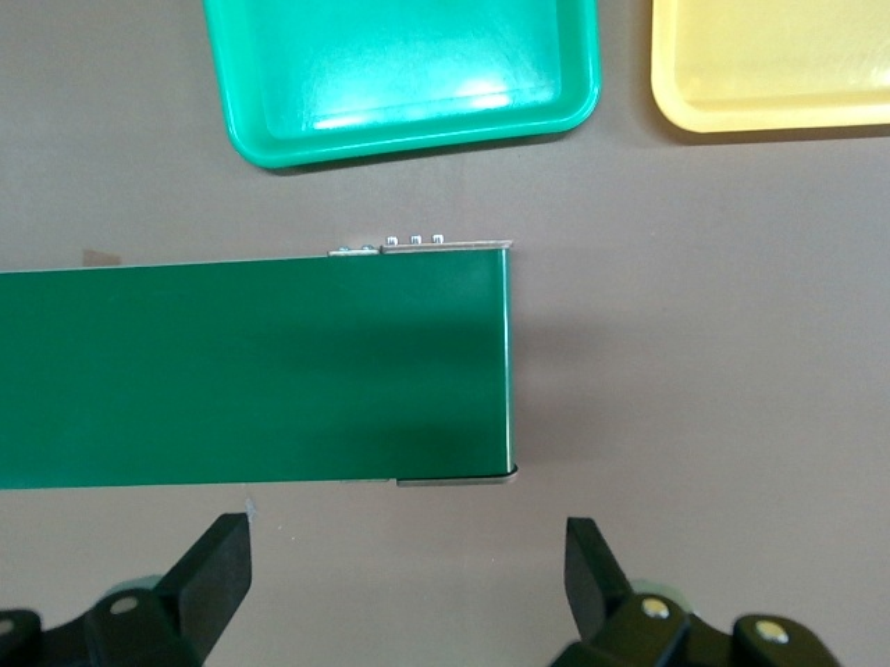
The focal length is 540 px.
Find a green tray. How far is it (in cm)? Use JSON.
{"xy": [326, 79], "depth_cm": 37.7}
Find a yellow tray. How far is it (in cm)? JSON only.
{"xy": [737, 63], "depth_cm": 36.7}
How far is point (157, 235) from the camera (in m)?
0.403
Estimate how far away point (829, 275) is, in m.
0.396
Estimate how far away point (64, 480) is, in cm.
36.1
